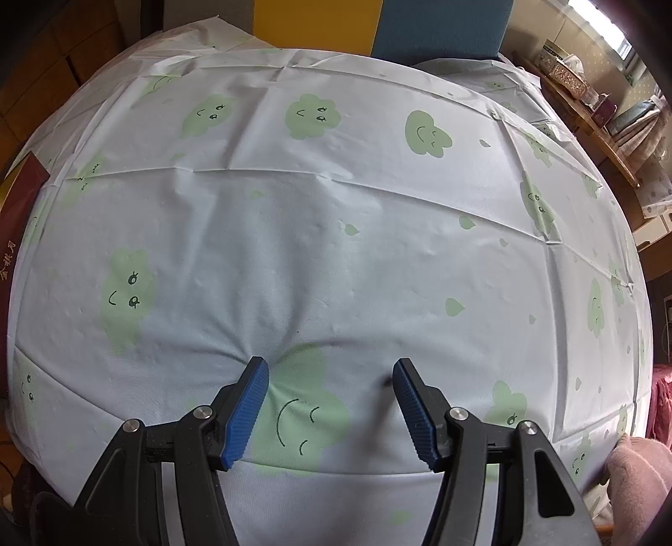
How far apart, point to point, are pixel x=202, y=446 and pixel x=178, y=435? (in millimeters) Around 10 millimeters.
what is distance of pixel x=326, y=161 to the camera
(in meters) Around 0.160 meters.
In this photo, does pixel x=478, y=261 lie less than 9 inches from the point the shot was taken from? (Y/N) Y.
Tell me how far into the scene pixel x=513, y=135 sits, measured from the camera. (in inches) Around 8.0 inches.
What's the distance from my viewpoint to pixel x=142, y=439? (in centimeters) Around 5.5 centimeters.
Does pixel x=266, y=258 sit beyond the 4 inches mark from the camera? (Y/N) Y.
